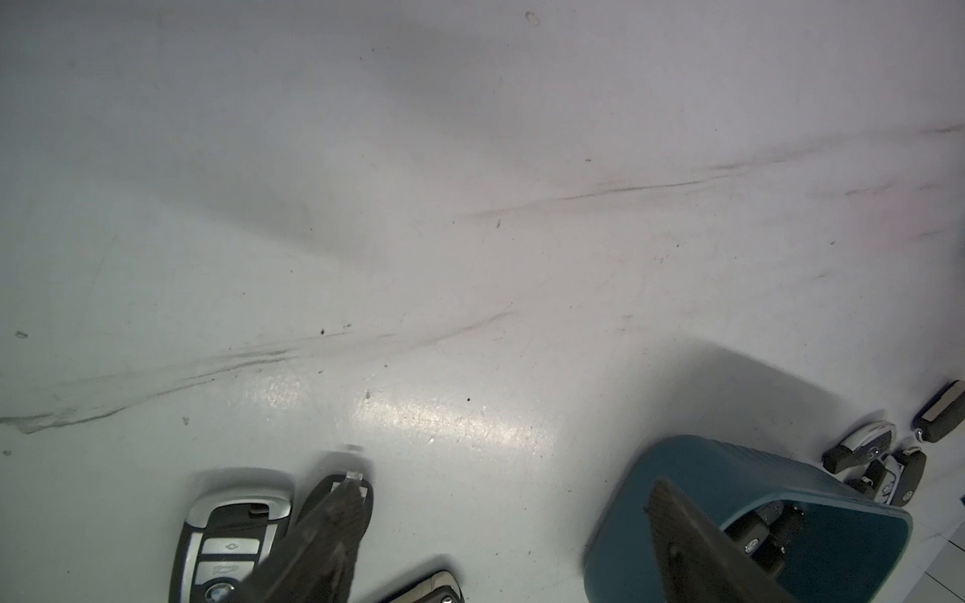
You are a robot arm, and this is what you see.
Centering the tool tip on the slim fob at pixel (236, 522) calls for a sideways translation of 12 cm to the left.
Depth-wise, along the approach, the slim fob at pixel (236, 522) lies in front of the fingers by 3 cm.
